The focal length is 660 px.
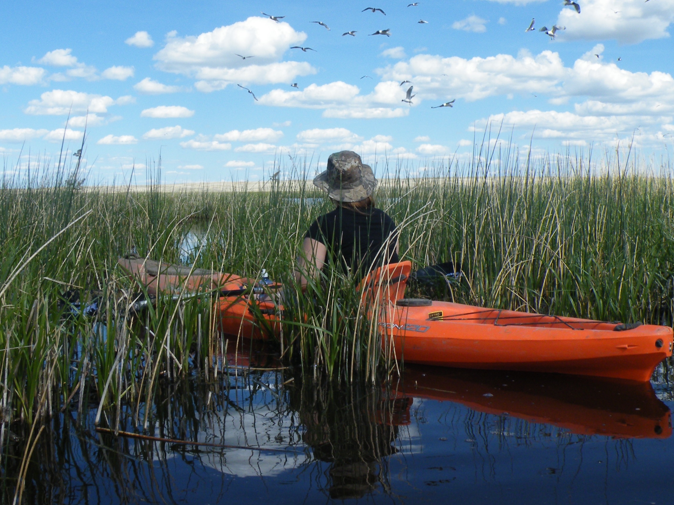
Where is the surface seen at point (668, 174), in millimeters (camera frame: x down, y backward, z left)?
(-772, -6411, -3257)

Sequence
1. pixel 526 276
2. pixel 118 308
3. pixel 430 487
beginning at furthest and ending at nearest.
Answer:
1. pixel 526 276
2. pixel 118 308
3. pixel 430 487

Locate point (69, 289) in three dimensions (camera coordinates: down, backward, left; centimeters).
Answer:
(18, -344, 136)

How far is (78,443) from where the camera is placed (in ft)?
9.22

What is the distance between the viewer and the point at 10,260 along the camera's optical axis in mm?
2723

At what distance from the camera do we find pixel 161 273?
3.34m

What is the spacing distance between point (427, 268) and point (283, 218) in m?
1.15

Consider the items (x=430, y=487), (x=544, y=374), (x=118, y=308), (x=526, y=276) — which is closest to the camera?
(x=430, y=487)

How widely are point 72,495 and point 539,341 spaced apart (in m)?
2.28

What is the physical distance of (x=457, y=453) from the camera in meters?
2.74

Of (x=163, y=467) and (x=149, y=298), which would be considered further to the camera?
(x=149, y=298)

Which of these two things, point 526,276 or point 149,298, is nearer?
point 149,298

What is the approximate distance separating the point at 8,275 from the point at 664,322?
411 cm

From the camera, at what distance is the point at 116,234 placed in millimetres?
5451

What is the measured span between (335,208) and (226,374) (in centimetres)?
123

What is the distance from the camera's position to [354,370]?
360 cm

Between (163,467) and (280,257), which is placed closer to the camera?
(163,467)

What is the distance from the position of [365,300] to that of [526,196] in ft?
6.61

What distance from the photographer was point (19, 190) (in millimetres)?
6523

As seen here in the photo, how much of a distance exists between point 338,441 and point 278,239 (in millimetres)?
1634

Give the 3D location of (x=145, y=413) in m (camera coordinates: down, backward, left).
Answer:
(0.70, -3.00, 0.84)

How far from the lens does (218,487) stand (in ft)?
8.15

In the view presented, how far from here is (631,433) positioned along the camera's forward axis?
2912 mm
